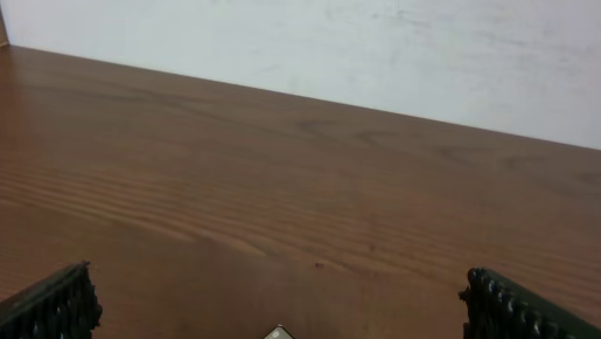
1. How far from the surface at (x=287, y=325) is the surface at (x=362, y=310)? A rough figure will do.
6 centimeters
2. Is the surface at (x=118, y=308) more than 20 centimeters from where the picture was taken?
yes
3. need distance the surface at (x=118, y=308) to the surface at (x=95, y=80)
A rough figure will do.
42 centimeters
